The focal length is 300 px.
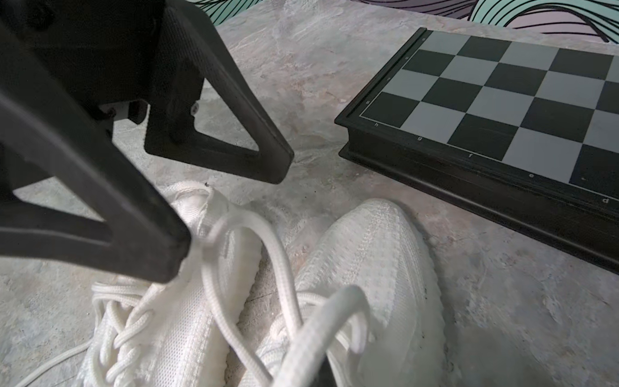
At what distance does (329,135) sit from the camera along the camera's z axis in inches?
12.50

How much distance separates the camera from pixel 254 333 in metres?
0.202

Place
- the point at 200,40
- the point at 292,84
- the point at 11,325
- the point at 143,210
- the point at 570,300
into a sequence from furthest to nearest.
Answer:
the point at 292,84 → the point at 11,325 → the point at 570,300 → the point at 200,40 → the point at 143,210

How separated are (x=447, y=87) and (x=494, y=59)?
5.2cm

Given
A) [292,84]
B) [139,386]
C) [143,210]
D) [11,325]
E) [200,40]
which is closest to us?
[143,210]

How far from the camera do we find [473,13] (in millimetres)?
428

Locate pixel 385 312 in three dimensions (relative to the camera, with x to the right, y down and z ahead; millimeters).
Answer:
(38, 57, 156)

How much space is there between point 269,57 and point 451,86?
0.301 m

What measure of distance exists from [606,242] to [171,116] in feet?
0.800

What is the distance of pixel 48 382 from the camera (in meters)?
0.209

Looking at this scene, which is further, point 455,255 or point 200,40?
point 455,255

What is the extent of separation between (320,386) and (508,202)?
0.181 m

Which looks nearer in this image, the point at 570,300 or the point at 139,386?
the point at 139,386

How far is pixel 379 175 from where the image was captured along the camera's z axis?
0.269 metres

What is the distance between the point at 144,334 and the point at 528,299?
0.723 feet

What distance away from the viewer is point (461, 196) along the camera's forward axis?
22.4 cm

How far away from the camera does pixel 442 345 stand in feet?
0.543

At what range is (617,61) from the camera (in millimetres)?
236

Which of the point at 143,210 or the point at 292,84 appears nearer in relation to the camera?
the point at 143,210

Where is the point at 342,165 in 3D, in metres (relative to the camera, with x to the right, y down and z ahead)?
(0.030, -0.024, 0.285)

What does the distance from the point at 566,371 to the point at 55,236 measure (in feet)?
0.737

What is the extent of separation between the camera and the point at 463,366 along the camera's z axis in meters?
0.167

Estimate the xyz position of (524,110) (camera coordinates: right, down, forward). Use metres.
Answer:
(0.153, -0.055, 0.222)
